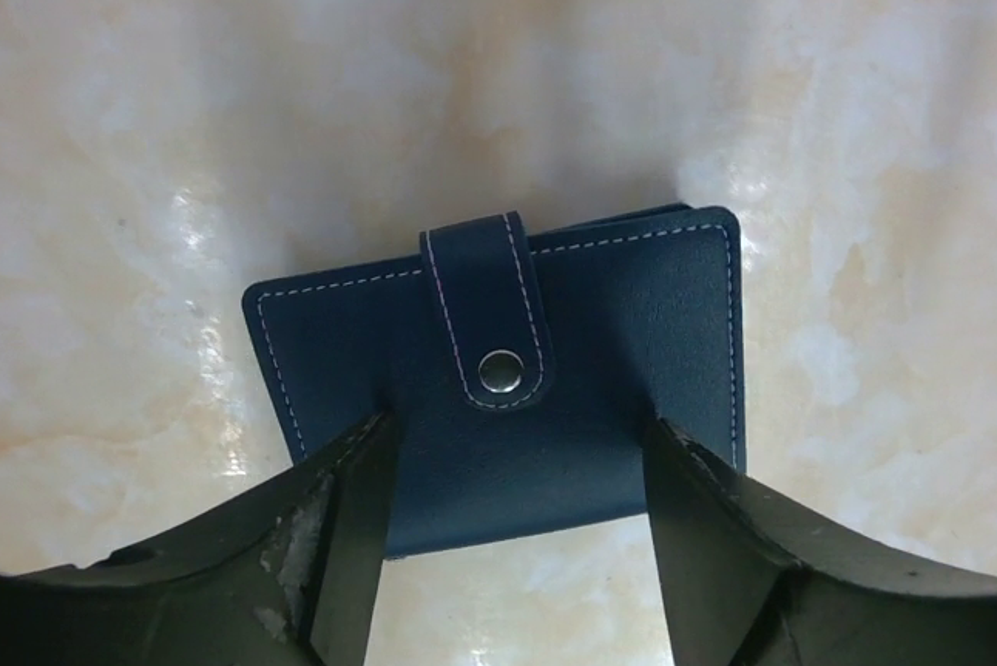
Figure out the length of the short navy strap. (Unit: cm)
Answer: 3.9
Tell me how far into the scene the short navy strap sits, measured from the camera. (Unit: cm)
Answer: 13.0
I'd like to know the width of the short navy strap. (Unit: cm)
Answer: 2.0
